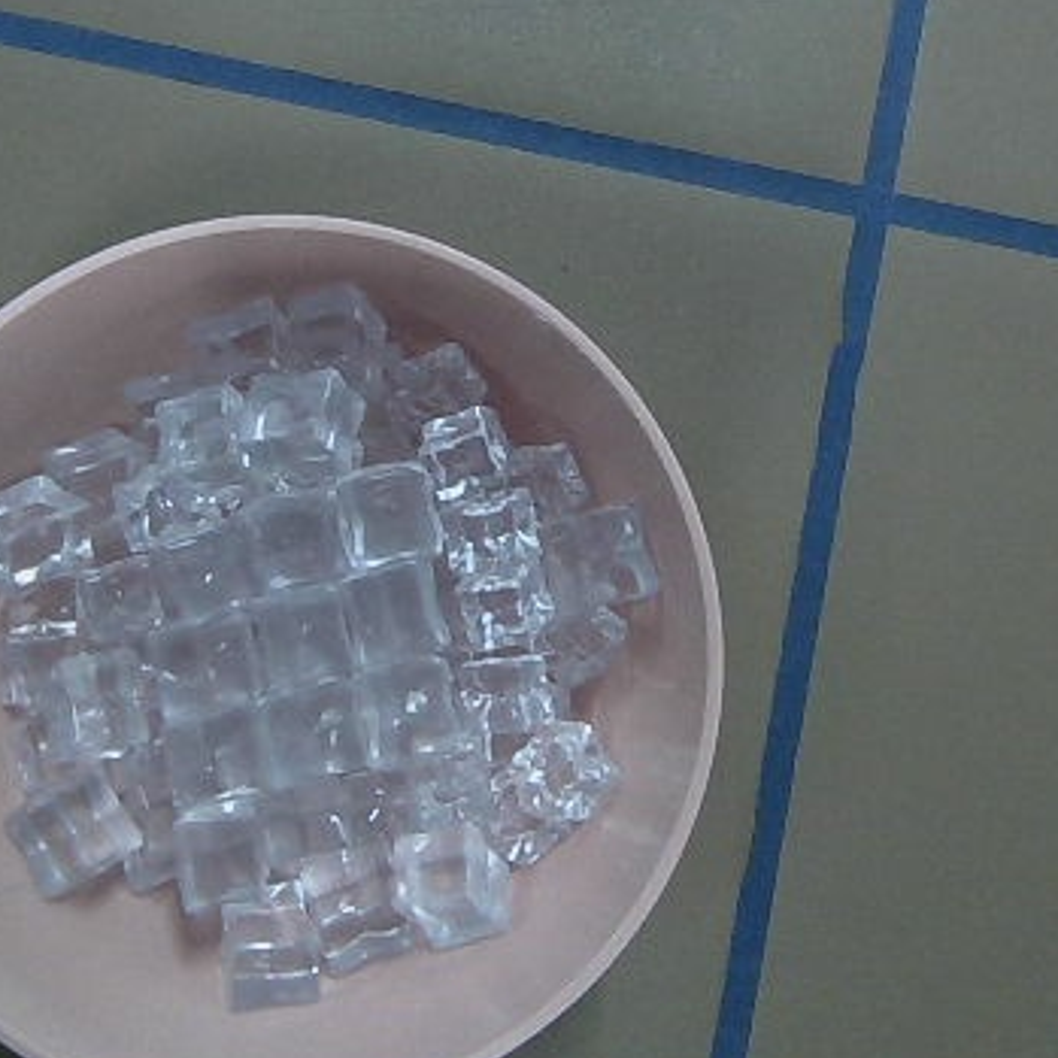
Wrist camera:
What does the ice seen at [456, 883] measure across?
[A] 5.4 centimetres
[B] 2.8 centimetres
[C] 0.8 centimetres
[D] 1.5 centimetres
B
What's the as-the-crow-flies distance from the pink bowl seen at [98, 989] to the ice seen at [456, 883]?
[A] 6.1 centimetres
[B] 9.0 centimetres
B
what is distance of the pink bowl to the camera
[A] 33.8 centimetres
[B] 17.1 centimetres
A
